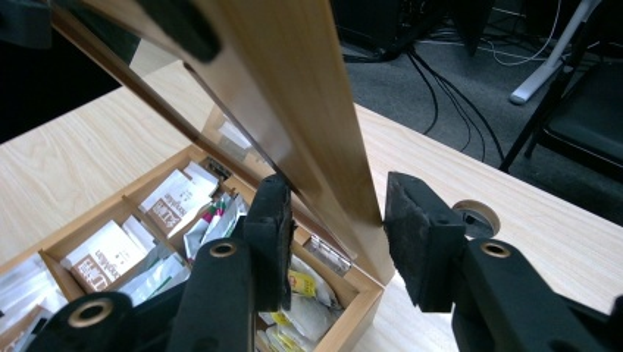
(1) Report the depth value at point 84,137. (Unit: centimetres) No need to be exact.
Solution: 45 cm, roughly.
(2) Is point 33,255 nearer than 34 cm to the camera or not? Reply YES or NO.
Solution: YES.
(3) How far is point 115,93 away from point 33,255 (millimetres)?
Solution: It's about 355 mm.
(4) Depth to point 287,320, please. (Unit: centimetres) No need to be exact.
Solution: About 23 cm from the camera.
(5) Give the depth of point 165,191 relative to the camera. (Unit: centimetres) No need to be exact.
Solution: 30 cm.
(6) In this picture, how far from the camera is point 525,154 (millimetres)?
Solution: 1249 mm, roughly.
